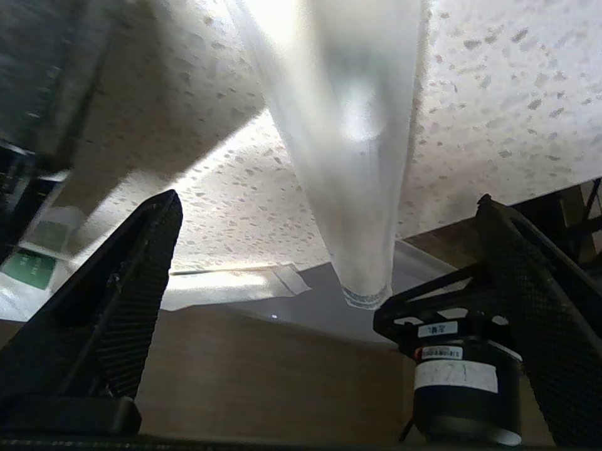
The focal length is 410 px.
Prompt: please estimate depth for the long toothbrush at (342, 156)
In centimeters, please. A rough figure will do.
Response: 12

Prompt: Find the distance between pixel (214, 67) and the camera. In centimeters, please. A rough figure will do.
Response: 10

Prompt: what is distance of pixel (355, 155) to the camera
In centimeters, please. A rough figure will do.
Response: 12

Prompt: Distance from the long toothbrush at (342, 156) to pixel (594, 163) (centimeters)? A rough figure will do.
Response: 8

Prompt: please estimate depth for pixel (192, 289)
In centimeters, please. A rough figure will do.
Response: 26

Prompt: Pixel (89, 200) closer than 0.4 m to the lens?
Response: yes

